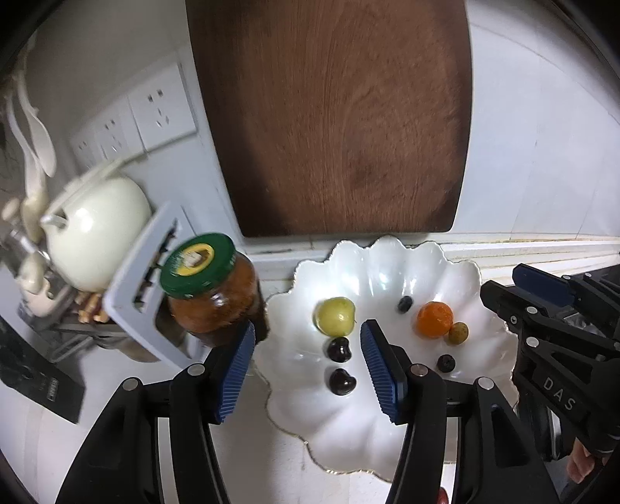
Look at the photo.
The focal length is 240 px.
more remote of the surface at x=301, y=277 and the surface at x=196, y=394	the surface at x=301, y=277
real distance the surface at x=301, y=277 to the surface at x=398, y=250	14 centimeters
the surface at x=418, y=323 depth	25 centimeters
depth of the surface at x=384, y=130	19 centimeters
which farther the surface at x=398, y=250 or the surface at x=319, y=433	the surface at x=398, y=250
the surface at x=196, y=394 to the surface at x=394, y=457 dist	19 centimeters
